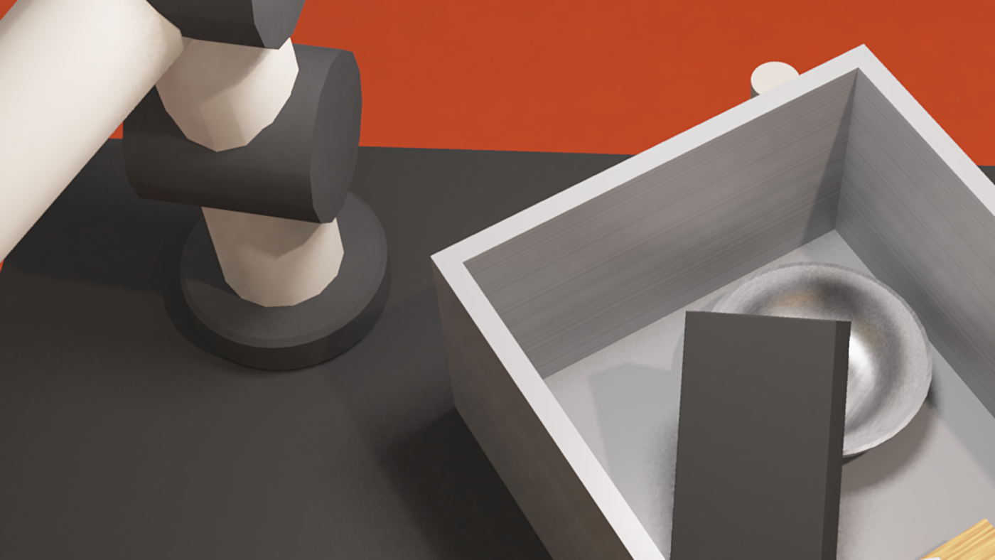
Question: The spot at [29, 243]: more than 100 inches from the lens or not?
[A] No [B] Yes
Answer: A

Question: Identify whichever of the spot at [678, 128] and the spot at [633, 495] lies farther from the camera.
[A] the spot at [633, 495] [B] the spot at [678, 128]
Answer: B

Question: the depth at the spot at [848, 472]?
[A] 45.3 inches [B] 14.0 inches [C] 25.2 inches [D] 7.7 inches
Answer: A

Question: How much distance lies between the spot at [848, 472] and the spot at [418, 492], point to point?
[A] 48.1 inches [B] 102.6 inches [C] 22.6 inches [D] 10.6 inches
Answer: D

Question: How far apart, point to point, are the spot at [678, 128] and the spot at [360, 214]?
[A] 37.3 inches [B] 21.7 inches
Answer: A

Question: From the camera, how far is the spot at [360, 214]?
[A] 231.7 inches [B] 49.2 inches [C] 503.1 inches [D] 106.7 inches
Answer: B

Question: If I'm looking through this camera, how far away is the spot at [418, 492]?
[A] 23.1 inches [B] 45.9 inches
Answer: B

